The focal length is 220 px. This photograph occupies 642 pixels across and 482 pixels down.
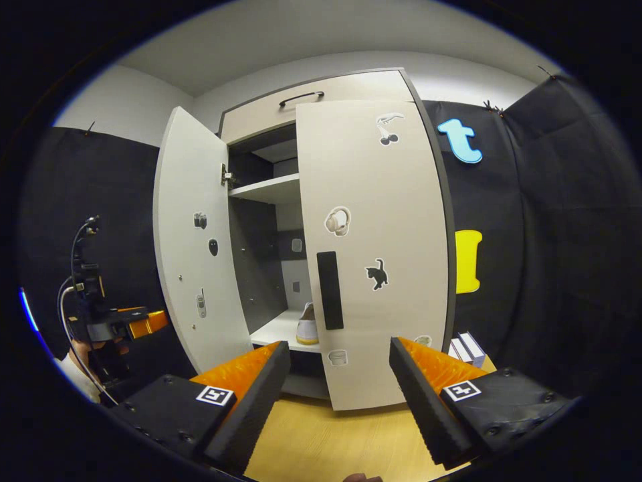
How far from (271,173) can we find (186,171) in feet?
1.38

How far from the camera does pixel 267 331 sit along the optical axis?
1.870 ft

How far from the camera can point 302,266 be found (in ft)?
2.53

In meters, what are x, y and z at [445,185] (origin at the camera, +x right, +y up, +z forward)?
(0.239, 0.124, 0.352)

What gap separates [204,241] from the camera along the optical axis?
0.42 m

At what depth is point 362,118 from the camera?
37.4 cm

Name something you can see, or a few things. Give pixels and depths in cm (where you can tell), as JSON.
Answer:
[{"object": "shoe cabinet", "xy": [372, 221], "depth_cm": 37.7}, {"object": "floor", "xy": [332, 442]}]

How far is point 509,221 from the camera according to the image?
72.4cm

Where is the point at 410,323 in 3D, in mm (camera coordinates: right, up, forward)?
(173, -181, 362)

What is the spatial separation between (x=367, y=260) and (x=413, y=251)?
8.8 cm

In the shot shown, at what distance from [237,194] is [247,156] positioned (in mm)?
172

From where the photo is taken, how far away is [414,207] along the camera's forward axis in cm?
36.1

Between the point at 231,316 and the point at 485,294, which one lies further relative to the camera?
the point at 485,294

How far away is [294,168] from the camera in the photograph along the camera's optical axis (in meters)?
0.76

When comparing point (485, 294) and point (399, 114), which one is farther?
point (485, 294)

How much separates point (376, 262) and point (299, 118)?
37.2cm

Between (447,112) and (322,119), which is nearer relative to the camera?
(322,119)

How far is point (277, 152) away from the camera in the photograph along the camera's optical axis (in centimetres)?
65.7
